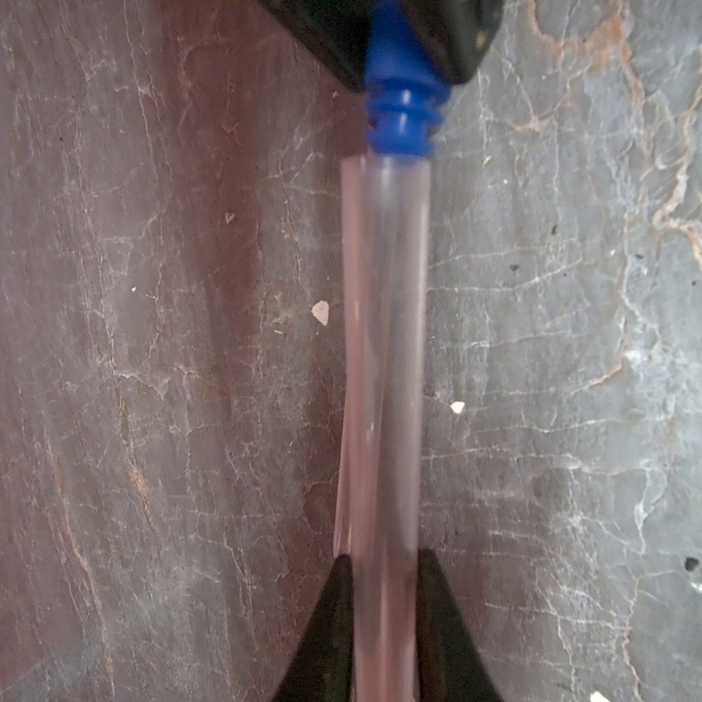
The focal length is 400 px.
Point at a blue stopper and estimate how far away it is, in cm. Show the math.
Position in the image: (407, 86)
Edge pixels: (365, 78), (441, 78)
Apparent size = 441 − 365 = 76 px
True size ≈ 1.3 cm
Depth = focal length × true size ÷ apparent size = 400 × 1.3 ÷ 76 = 6.8 cm
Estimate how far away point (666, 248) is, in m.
0.104
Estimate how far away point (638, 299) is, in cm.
10.9
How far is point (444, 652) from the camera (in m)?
0.065
